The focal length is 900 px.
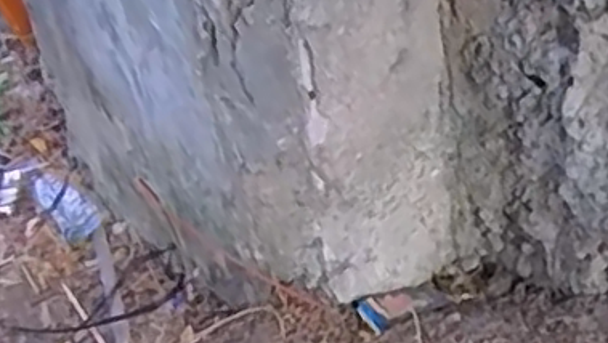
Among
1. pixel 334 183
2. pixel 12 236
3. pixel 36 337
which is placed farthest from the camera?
pixel 12 236

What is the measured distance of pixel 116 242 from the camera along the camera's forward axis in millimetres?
1418

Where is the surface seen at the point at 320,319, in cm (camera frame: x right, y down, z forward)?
(1.9, 17.5, 107.2)

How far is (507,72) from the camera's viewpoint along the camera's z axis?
39.07 inches

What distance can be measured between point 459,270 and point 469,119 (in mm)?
214

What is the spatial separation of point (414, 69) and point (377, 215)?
0.181 meters

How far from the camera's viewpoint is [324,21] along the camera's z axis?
92.2 centimetres

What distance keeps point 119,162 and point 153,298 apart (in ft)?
0.781

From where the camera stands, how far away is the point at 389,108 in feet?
3.369

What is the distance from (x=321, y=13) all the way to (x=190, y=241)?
0.469 meters

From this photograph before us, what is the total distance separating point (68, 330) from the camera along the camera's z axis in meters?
1.267

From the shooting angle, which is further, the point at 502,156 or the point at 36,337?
the point at 36,337

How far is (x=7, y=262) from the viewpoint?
140.6cm

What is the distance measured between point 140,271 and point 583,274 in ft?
2.074

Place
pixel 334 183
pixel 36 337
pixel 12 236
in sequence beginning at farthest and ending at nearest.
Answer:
pixel 12 236 > pixel 36 337 > pixel 334 183

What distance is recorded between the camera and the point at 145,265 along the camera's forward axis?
4.376 ft

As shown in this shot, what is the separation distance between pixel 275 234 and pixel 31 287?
0.480 m

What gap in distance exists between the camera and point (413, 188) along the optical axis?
3.606 ft

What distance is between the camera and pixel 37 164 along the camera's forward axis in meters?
1.581

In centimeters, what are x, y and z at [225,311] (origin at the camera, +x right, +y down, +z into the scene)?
(-10.3, 18.5, 119.5)

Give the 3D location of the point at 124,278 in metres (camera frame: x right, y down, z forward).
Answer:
(-0.262, 0.155, 1.327)

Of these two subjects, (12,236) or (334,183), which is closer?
(334,183)

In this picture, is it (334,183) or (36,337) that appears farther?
(36,337)
